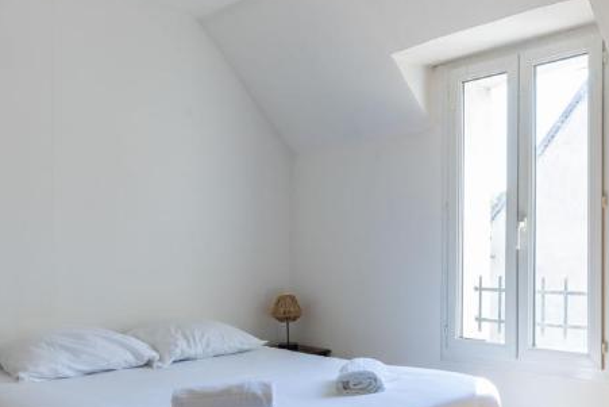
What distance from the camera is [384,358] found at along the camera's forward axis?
3847 mm

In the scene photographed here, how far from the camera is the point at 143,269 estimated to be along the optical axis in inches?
150

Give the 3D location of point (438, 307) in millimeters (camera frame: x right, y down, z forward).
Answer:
(762, 590, 3536)

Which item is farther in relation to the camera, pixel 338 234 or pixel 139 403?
pixel 338 234

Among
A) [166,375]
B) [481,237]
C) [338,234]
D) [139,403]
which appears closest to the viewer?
[139,403]

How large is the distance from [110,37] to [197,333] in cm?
170

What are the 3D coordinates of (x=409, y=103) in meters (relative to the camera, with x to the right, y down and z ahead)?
(0.61, -0.56, 3.63)

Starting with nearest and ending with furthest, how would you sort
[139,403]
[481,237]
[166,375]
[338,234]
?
[139,403], [166,375], [481,237], [338,234]

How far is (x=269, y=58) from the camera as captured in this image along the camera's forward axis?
4.05 m

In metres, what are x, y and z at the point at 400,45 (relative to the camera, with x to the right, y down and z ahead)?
(0.51, -0.82, 3.39)

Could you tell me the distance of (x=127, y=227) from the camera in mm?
3766

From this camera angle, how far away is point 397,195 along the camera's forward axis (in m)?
3.83

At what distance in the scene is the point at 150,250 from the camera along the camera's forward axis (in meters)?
3.85

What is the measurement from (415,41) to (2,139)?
2.10 metres

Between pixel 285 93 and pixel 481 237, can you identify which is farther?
pixel 285 93

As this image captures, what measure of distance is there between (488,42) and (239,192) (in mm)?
1857

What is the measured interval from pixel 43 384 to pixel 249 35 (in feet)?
7.46

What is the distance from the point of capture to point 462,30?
3.10 meters

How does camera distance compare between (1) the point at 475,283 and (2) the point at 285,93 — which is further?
(2) the point at 285,93

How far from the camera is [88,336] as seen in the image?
10.4 ft

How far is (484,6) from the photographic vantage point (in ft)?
9.59

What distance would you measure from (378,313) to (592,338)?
4.58 feet

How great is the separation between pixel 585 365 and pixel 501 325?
55cm
